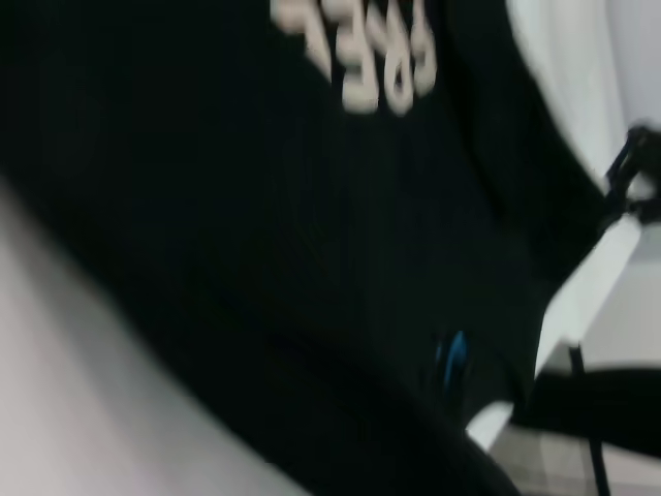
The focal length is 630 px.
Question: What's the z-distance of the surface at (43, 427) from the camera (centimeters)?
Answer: Somewhere near 16cm.

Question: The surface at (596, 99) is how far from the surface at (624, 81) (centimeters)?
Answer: Approximately 13cm.

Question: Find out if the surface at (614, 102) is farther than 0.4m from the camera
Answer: Yes

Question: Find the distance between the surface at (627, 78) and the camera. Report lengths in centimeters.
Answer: Approximately 80cm.

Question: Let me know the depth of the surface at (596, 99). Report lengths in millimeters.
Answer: It's about 708mm away.

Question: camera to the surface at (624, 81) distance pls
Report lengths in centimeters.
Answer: The surface at (624, 81) sits about 80cm away.

